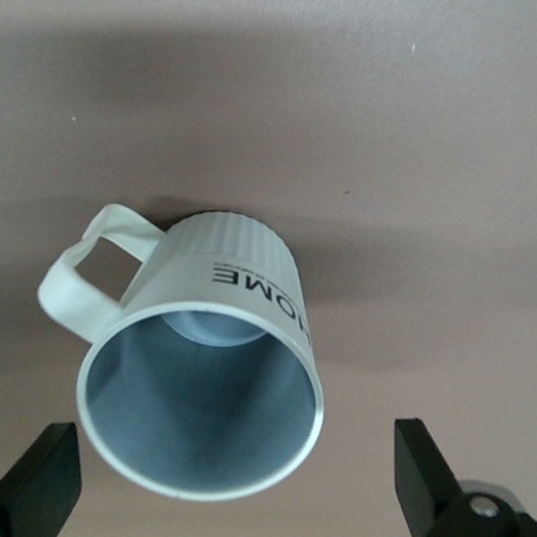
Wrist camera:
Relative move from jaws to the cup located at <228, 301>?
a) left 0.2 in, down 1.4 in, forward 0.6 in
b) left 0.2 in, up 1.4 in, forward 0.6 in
b
